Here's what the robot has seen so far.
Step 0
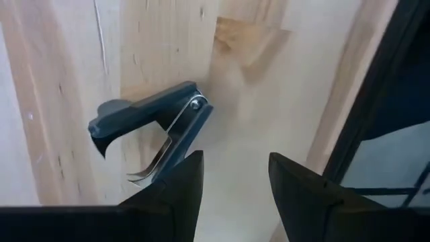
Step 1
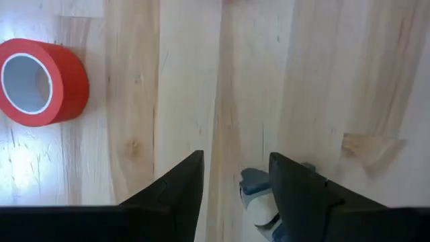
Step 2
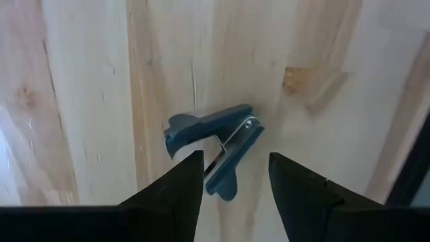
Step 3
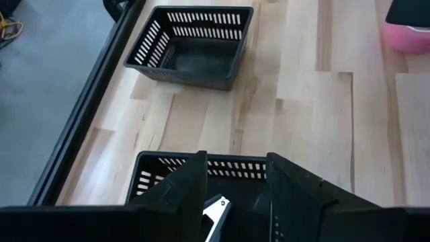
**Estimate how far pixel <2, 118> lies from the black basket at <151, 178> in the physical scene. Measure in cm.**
~229.2 cm

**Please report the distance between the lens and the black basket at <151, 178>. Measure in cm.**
~24.2 cm

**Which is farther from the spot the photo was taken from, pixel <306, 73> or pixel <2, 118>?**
pixel <2, 118>

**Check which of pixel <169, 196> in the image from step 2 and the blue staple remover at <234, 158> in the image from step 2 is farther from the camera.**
the blue staple remover at <234, 158> in the image from step 2

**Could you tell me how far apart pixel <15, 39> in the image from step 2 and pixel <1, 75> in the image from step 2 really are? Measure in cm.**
~2.5 cm

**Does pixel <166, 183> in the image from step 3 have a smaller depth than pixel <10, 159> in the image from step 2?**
yes

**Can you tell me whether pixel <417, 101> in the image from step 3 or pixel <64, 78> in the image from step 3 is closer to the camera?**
pixel <417, 101> in the image from step 3

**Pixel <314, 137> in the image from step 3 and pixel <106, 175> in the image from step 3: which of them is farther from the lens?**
pixel <106, 175> in the image from step 3

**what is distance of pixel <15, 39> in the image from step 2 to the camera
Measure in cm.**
~11.9 cm

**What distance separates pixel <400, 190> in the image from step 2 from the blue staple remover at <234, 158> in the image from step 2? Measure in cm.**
~13.8 cm

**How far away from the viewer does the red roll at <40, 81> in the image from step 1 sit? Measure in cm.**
~17.7 cm

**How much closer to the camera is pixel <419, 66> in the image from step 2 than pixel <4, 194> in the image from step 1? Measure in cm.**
7.7 cm

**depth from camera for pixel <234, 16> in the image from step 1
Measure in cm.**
~14.4 cm

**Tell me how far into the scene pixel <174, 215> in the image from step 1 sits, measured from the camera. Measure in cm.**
~6.1 cm

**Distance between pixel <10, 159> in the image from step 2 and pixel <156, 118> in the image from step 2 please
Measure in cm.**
~10.8 cm

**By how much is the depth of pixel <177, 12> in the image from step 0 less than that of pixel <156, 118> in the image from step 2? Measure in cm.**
3.8 cm

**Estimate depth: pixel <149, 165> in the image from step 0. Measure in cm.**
~13.4 cm

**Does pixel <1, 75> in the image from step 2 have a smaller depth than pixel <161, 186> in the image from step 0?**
no

